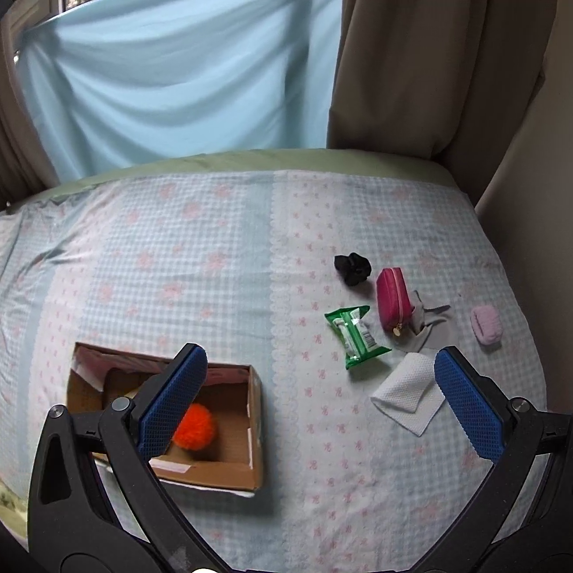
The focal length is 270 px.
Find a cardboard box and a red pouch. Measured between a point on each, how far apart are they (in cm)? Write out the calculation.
Cardboard box: at (102, 374), depth ≈ 33.4 cm
Red pouch: at (393, 301), depth ≈ 42.1 cm
Difference in the image plane ≈ 51.8 cm
Depth difference = 42.1 − 33.4 = 8.7 cm
Total distance = √(difference in the image plane² + depth difference²) = √(51.8² + 8.7²) = 52.5 cm
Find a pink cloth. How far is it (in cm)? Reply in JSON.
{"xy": [487, 325], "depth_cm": 43.4}
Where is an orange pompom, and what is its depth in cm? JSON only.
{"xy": [195, 432], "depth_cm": 29.9}
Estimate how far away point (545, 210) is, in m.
0.539
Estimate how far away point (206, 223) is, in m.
0.552
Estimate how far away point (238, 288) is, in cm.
47.9
